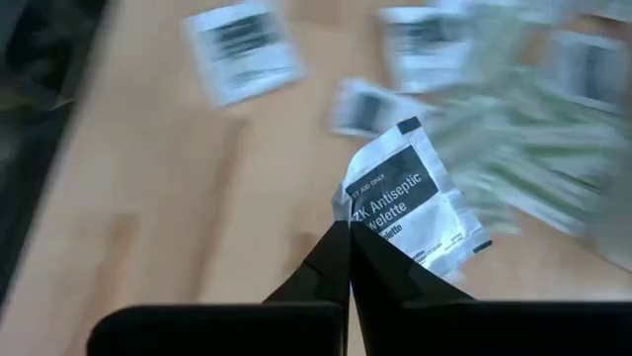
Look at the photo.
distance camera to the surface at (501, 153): 7.8 in.
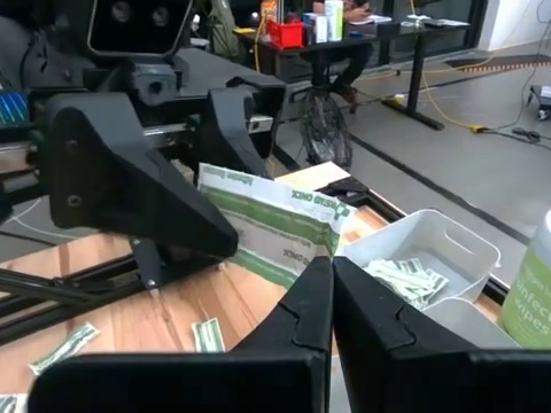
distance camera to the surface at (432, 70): 165.3 in.
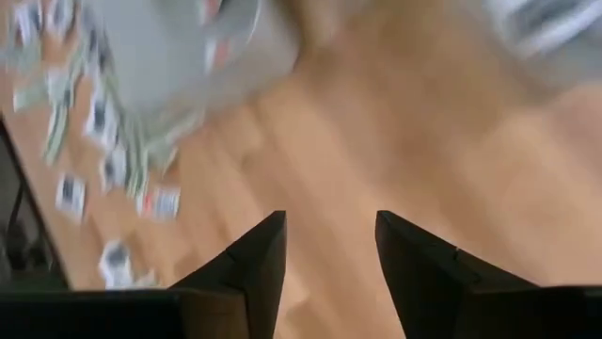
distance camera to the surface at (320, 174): 10.4 in.
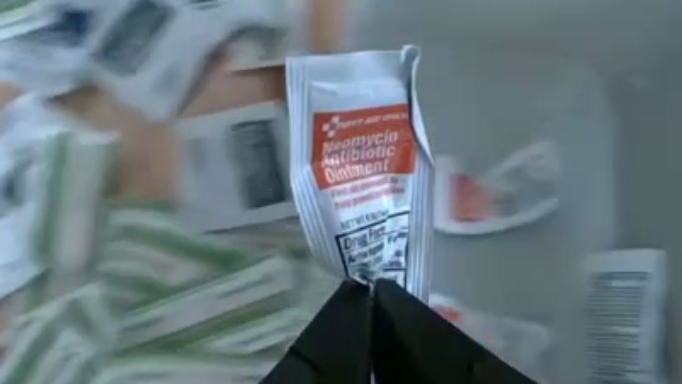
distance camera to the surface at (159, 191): 8.8 in.
